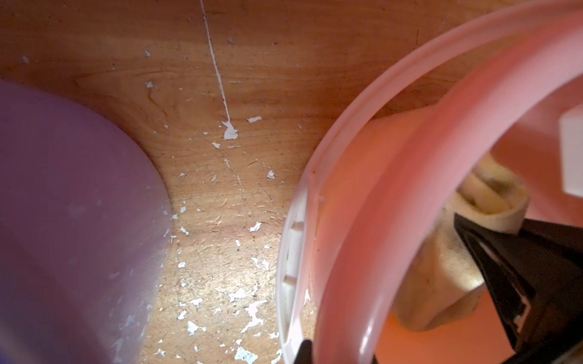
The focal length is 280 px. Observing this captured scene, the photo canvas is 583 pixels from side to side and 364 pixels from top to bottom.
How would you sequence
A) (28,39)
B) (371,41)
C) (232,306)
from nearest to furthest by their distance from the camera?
1. (28,39)
2. (371,41)
3. (232,306)

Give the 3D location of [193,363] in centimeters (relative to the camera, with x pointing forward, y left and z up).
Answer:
(25.8, 8.6, -15.4)

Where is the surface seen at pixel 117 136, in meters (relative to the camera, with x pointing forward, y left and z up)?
(0.202, 0.111, 0.027)

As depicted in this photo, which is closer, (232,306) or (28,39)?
(28,39)

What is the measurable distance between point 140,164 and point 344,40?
0.175 m

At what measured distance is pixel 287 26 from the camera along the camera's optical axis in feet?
0.714

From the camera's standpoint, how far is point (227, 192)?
0.233m

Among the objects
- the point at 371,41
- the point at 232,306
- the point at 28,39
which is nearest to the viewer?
the point at 28,39

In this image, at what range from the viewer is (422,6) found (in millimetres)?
233

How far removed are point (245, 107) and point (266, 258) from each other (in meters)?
0.121

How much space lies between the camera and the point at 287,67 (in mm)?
223

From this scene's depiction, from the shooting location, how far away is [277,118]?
0.229 m

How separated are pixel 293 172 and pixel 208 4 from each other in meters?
0.125

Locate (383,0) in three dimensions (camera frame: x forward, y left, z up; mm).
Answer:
(226, -76, 139)

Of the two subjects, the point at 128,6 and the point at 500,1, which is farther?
the point at 500,1

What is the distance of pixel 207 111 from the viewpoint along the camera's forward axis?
21.9cm

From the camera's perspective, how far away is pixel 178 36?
0.207 m

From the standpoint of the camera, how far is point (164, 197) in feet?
0.714

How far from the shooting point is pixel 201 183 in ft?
0.749

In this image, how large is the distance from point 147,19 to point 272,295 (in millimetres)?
219

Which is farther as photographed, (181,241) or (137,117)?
(181,241)

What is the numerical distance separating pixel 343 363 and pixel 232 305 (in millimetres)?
213

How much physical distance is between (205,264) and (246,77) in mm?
145
